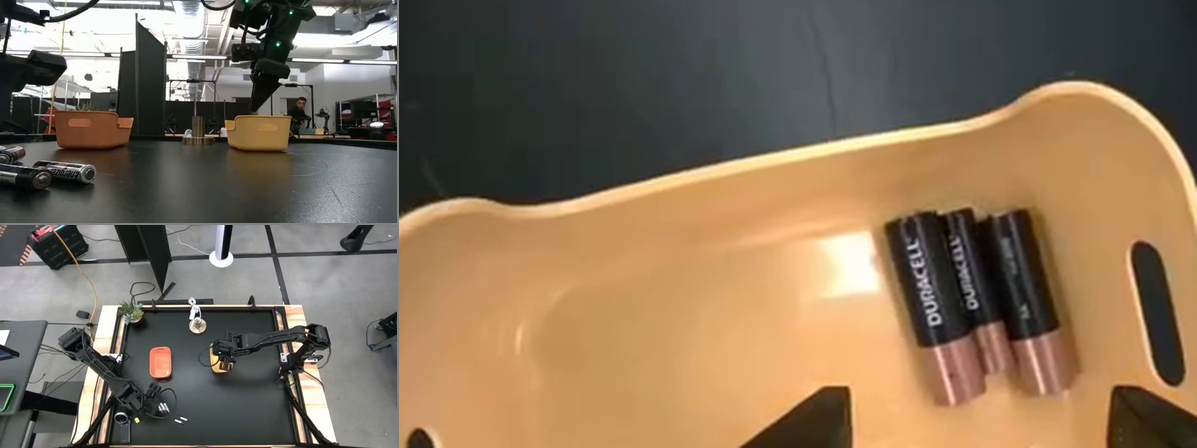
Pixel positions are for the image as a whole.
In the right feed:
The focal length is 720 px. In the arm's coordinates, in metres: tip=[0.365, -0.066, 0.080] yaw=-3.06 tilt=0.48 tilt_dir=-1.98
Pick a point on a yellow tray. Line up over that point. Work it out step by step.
Yellow tray: pixel (523, 338)
Where the gripper would land: (869, 387)
Gap right in the picture ≈ -0.080 m
Gap up in the picture ≈ 0.012 m
Picture right, in the arm's axes = (cos(yaw), sin(yaw)) = (cos(-3.06), sin(-3.06)) = (-0.997, -0.082)
Picture up, in the arm's axes = (-sin(yaw), cos(yaw)) = (0.082, -0.997)
Move = gap right × picture right + gap up × picture up = -0.080 × (-0.997, -0.082) + 0.012 × (0.082, -0.997) = (0.081, -0.005) m
New position = tip + move = (0.365, -0.066) + (0.081, -0.005) = (0.446, -0.071) m
Length of the move = √(0.081² + (-0.005)²) = 0.081 m
Lined up before moving (within 0.02 m)? 0.081 ≥ 0.02, so no
